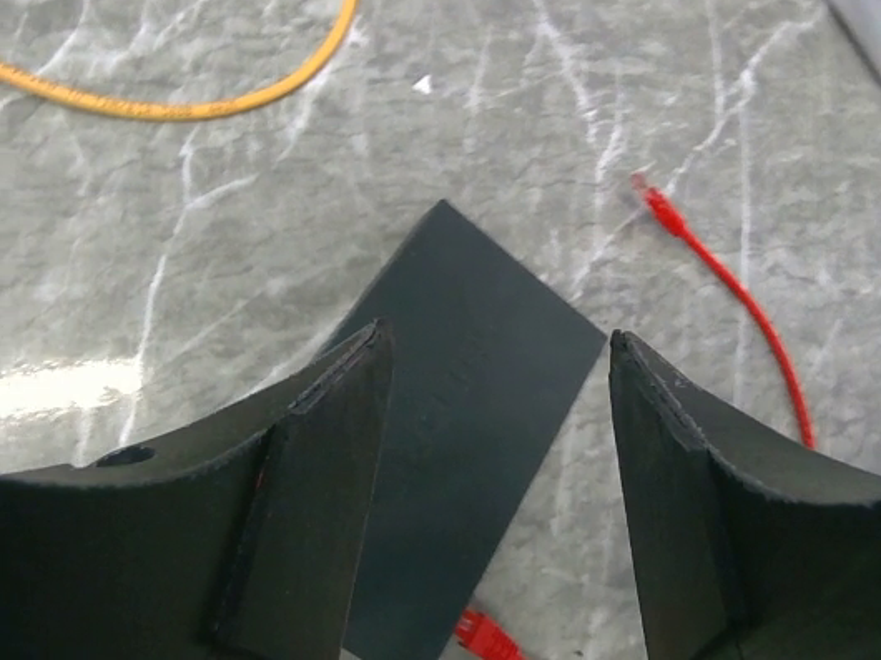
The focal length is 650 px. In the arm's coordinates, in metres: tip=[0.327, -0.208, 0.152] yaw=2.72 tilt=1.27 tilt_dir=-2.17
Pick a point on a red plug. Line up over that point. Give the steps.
Red plug: at (479, 634)
Where the gripper would land: (350, 407)
Error right in the image ≈ 0.055 m
Error up in the image ≈ -0.083 m
Image right, in the arm's axes = (cos(yaw), sin(yaw)) = (cos(2.72), sin(2.72)) = (-0.912, 0.409)
Image up, in the arm's axes = (-sin(yaw), cos(yaw)) = (-0.409, -0.912)
Move = error right × image right + error up × image up = 0.055 × (-0.912, 0.409) + (-0.083) × (-0.409, -0.912) = (-0.016, 0.098) m
Goal = tip + move = (0.327, -0.208) + (-0.016, 0.098) = (0.311, -0.110) m
Distance to move = √((-0.016)² + 0.098²) = 0.099 m
Already lined up (within 0.02 m)? 0.099 ≥ 0.02, so no
